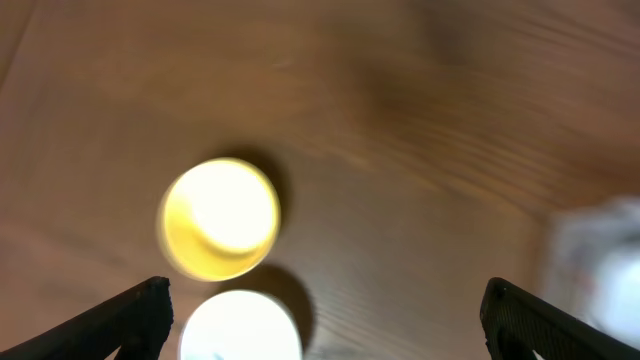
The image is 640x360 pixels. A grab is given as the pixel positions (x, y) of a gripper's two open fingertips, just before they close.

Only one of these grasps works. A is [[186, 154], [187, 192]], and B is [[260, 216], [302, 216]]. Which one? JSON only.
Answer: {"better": "B", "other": "finger_hits_object"}

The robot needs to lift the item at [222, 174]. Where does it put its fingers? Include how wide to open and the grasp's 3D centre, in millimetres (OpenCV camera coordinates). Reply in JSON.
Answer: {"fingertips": [[161, 216], [206, 217]], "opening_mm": 54, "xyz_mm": [-154, 41, 361]}

